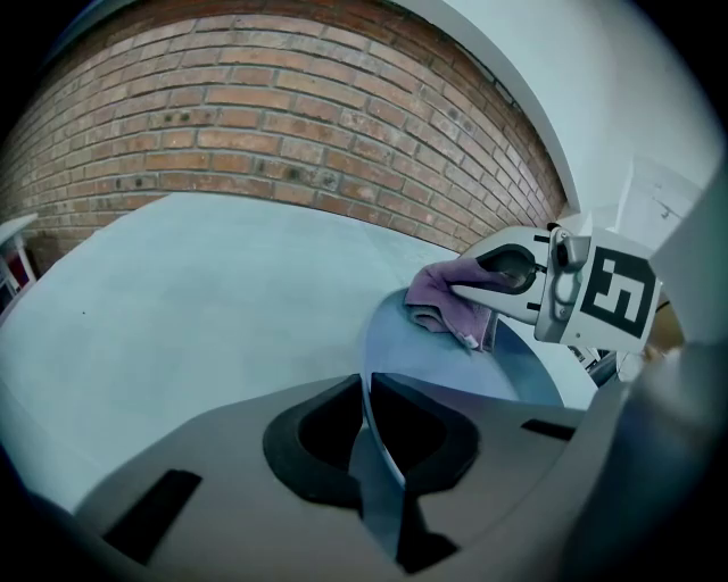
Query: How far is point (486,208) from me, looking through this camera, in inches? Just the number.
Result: 23.3
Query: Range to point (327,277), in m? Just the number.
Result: 0.215
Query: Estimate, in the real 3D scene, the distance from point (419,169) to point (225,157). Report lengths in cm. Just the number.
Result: 53.7
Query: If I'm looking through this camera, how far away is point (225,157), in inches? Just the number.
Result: 11.5
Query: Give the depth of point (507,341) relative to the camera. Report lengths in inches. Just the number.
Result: 7.2
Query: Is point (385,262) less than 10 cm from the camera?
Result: no
